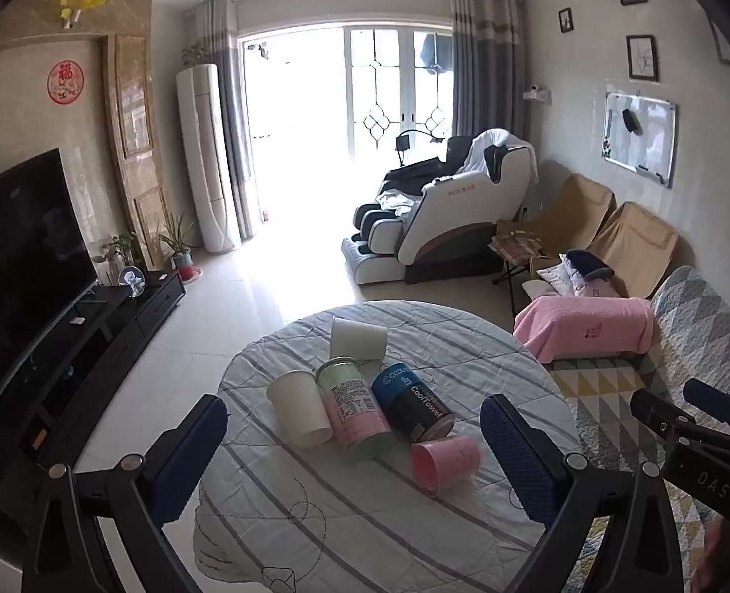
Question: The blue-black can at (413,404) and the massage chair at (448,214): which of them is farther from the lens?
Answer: The massage chair is deeper.

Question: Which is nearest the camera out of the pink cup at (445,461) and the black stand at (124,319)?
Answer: The pink cup is closest.

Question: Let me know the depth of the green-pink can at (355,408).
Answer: It's 349 millimeters away.

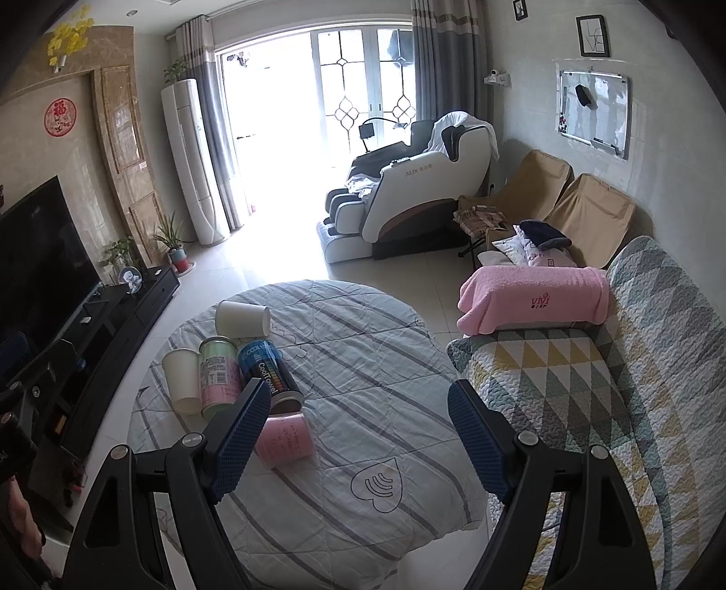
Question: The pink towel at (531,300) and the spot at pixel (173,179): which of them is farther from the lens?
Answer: The spot at pixel (173,179) is deeper.

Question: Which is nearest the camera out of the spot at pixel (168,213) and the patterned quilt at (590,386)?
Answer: The patterned quilt at (590,386) is closest.

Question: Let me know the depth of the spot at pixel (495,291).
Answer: It's 792 millimeters away.

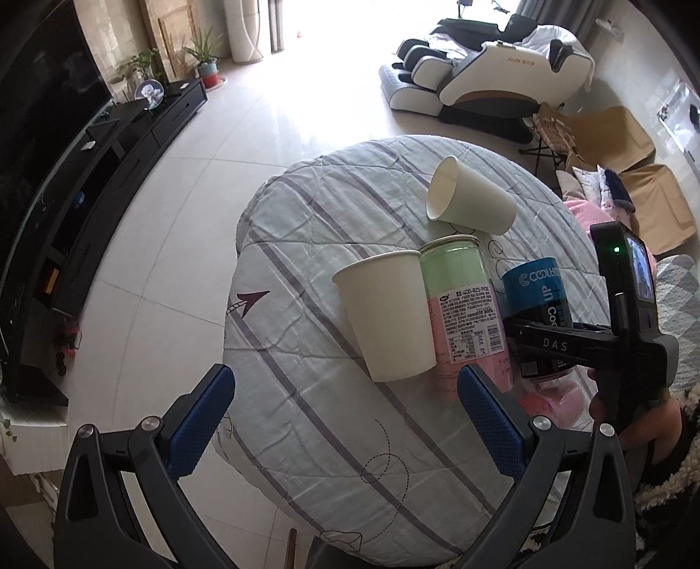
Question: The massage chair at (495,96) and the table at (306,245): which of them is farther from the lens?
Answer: The massage chair is deeper.

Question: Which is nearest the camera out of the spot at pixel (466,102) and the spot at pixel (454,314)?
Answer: The spot at pixel (454,314) is closest.

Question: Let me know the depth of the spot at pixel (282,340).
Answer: It's 226 millimeters away.

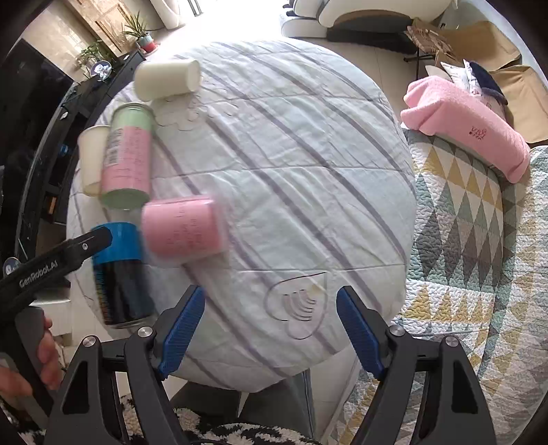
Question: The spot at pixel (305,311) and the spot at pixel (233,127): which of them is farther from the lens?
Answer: The spot at pixel (233,127) is deeper.

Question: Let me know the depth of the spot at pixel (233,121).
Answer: It's 245 millimeters away.

